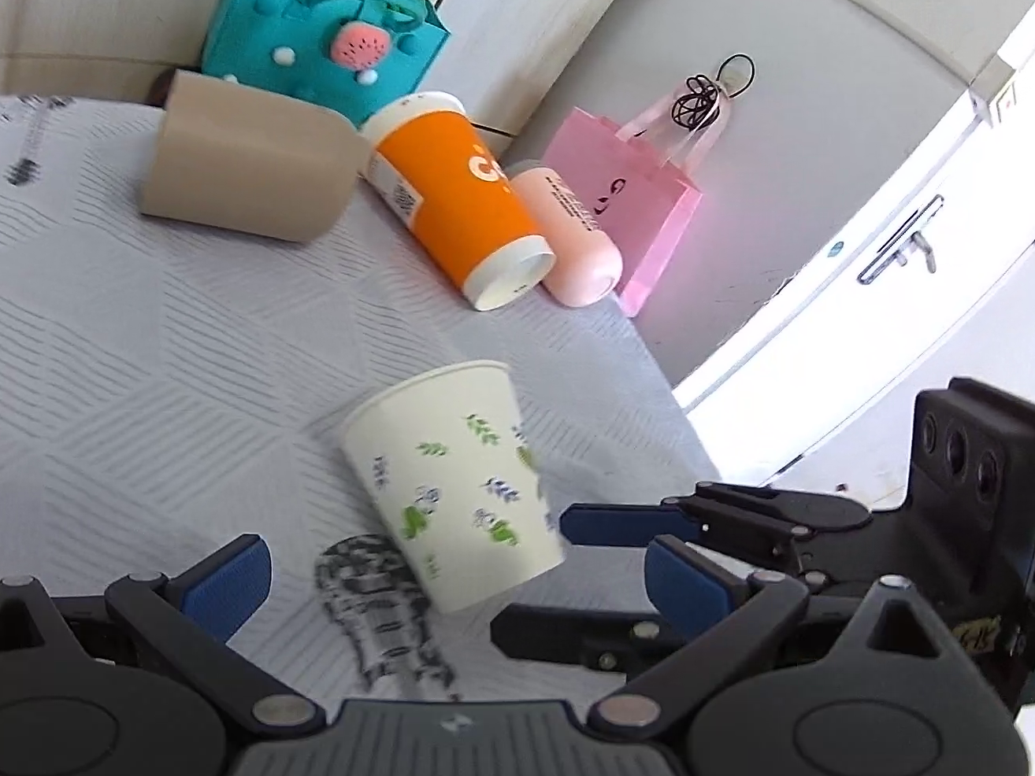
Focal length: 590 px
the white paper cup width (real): 6.0cm
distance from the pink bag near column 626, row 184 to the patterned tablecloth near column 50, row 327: 89.6cm
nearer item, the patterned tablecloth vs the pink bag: The patterned tablecloth
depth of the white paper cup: 19.9cm
